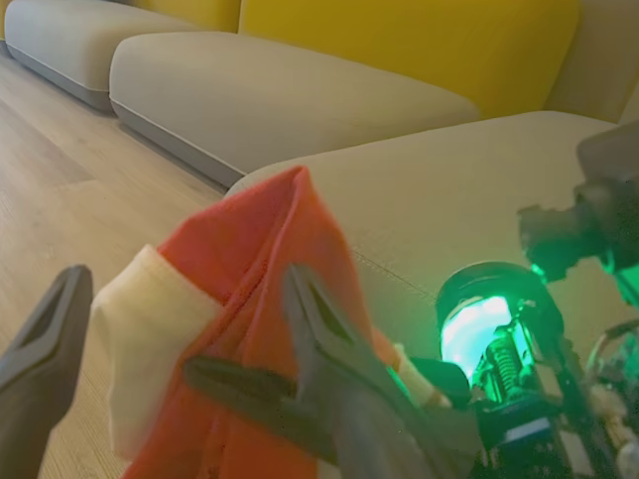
the spot at pixel [402, 35] vs the spot at pixel [443, 204] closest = spot at pixel [443, 204]
the spot at pixel [480, 36] camera range (cm) = 153
further back: the spot at pixel [345, 159] or the spot at pixel [436, 111] = spot at pixel [436, 111]
depth reading for the spot at pixel [11, 111] (cm) = 174
measured depth of the spot at pixel [412, 128] (cm) = 121
